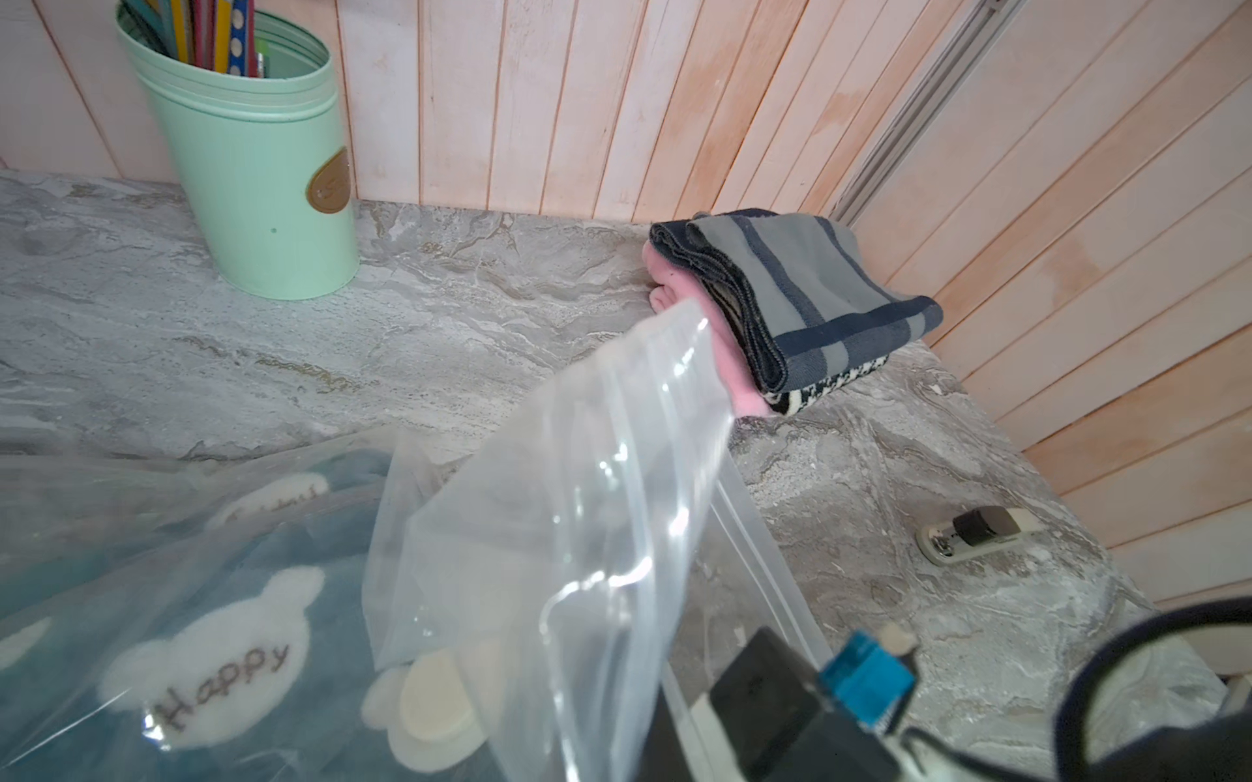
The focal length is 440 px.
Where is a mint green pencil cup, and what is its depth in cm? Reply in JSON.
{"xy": [254, 134], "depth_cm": 26.3}
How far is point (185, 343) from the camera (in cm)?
30.6
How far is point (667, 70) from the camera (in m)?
0.487
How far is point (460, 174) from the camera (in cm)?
48.4
